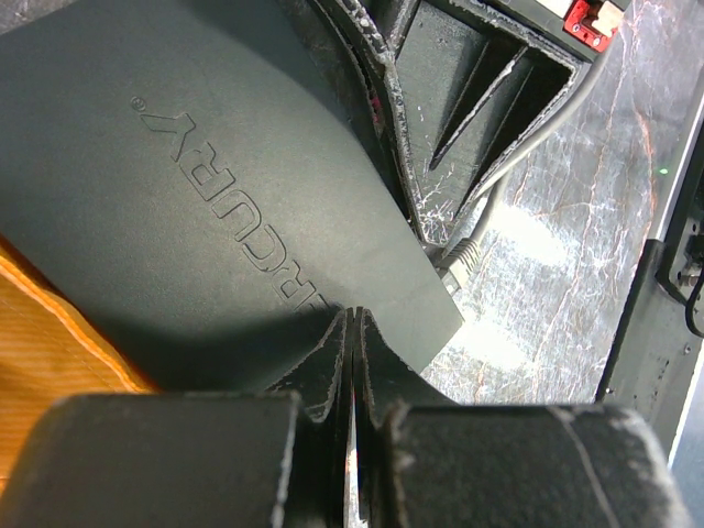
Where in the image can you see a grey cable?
(562, 116)

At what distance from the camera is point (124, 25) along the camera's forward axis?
4.55 inches

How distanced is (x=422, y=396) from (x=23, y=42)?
129mm

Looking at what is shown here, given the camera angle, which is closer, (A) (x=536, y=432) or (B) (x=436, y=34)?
(A) (x=536, y=432)

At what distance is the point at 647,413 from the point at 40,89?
398 mm

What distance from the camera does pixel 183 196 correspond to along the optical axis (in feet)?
0.410

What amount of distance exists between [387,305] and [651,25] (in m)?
0.287

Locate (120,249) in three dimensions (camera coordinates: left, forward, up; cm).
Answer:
(6.7, 12.0, 0.5)

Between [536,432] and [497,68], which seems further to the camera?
[497,68]

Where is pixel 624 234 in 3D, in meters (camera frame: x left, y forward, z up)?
(-0.181, 0.291, 0.021)

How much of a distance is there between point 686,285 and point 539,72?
0.912 feet

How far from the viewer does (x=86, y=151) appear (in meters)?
0.115

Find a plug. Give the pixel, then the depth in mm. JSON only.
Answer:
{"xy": [461, 259], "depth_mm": 195}

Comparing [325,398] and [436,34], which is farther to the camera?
[436,34]

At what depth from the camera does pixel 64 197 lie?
11.4 centimetres

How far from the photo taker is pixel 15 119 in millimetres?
109

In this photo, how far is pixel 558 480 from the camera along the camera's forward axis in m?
0.030

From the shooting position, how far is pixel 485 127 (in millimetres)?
149

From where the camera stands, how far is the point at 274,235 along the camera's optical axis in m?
0.139
